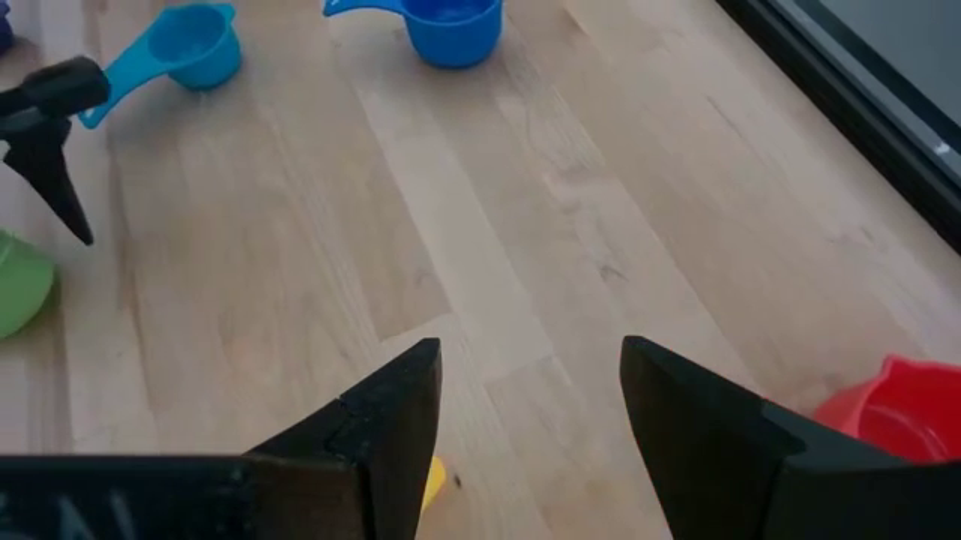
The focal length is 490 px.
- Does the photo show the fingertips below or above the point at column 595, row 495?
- Above
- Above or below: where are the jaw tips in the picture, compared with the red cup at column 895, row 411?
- Above
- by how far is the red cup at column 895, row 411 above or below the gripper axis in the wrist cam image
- Down by 10.2 cm
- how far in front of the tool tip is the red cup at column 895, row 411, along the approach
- About 11.8 cm
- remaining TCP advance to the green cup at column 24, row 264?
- About 18.3 cm
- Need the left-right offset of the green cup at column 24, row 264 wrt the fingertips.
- Left by 29.3 cm
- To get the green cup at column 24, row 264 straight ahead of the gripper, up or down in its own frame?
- Down
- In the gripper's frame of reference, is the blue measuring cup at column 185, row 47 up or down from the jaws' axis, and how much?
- Up by 9.0 cm
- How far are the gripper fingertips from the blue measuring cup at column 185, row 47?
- About 41.0 cm
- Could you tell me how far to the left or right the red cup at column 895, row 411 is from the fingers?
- Right by 20.8 cm
